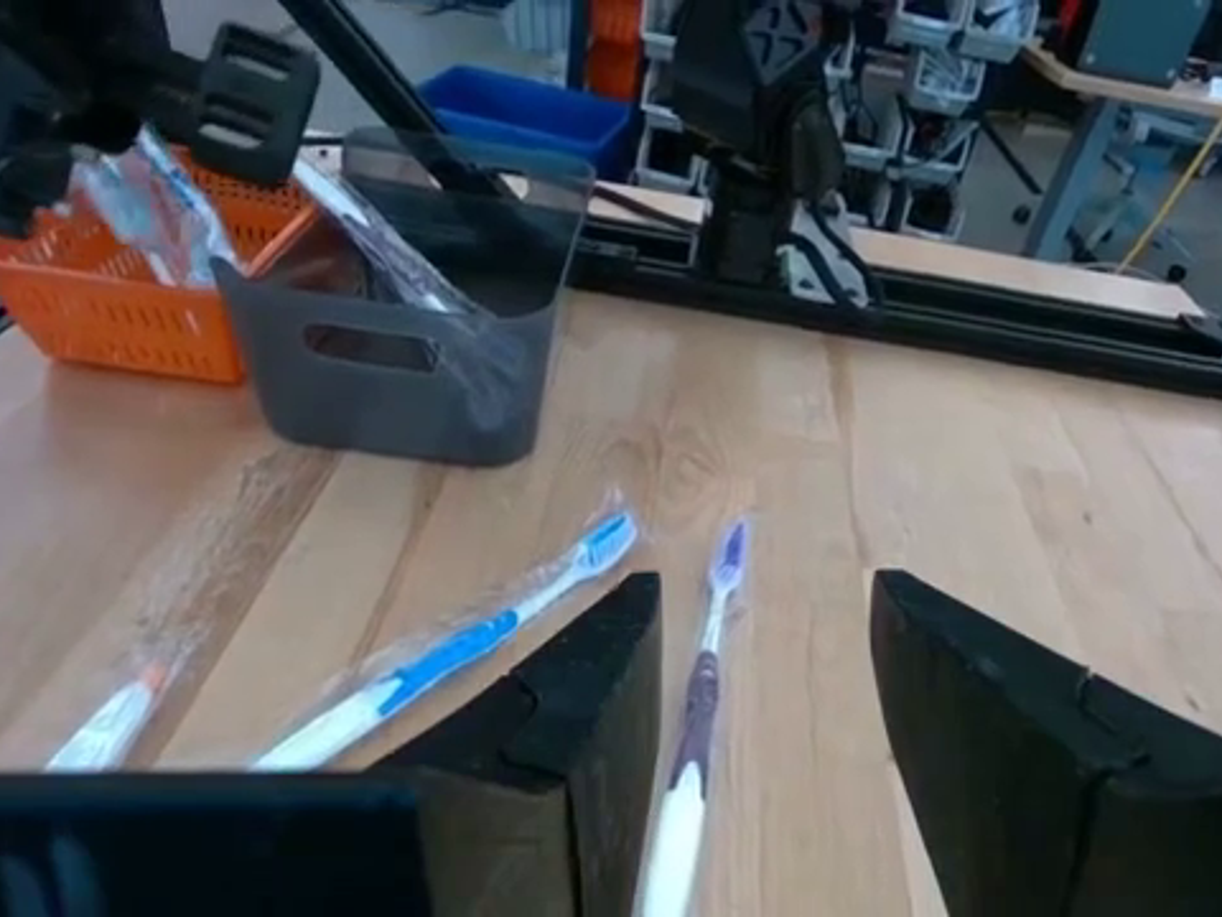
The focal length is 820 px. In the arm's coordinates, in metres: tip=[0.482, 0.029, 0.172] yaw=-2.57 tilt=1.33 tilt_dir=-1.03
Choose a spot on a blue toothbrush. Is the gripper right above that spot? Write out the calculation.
Blue toothbrush: at (464, 638)
Where the gripper would land: below the image
Error right in the image ≈ -0.070 m
Error up in the image ≈ 0.127 m
Image right, in the arm's axes = (cos(yaw), sin(yaw)) = (cos(-2.57), sin(-2.57)) = (-0.841, -0.541)
Image up, in the arm's axes = (-sin(yaw), cos(yaw)) = (0.541, -0.841)
Move = error right * image right + error up * image up = -0.070 * (-0.841, -0.541) + 0.127 * (0.541, -0.841) = (0.128, -0.069) m
Target = tip + move = (0.482, 0.029) + (0.128, -0.069) = (0.610, -0.040) m
Distance to move = sqrt(0.128^2 + (-0.069)^2) = 0.145 m
Lined up (within 0.02 m)? 0.145 >= 0.02, so no
